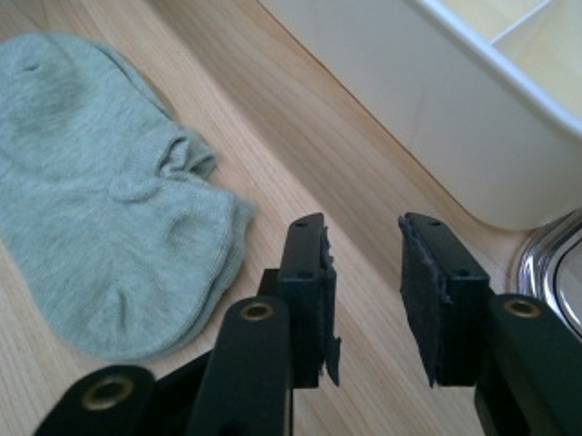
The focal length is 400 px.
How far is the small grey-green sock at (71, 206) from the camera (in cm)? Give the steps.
Physical size: about 8.4 cm
Edge pixels: (9, 249), (185, 130)
Size in pixels = sqrt((185 - 9)^2 + (249 - 130)^2) = 212 px
Depth = focal length * physical size / size in pixels = 400 * 8.4 / 212 = 15.8 cm
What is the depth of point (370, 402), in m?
0.137
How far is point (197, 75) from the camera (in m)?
0.184
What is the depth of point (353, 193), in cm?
16.3
